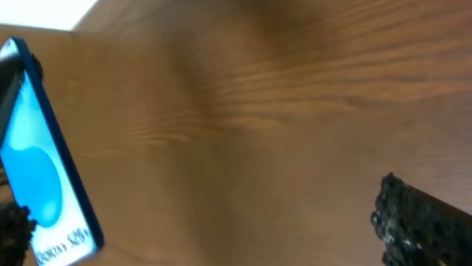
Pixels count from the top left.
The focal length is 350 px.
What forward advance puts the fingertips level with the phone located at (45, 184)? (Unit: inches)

around 4.4 inches

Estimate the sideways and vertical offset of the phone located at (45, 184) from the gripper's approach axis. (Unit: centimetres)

9.5 centimetres to the left, 8.0 centimetres down

